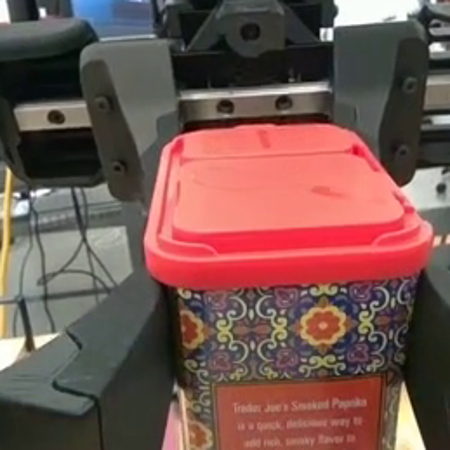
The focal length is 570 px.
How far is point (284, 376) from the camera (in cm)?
9.1
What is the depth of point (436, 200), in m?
3.22
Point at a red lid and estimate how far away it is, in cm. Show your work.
Position in the image: (280, 207)
Opposite edges: (151, 211), (406, 198)
Apparent span = √((406 - 151)² + (211 - 198)²) = 255 px
Physical span ≈ 4.3 cm
Depth = focal length × physical span / apparent span = 570 × 4.3 / 255 = 9.6 cm
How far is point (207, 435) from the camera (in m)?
0.09
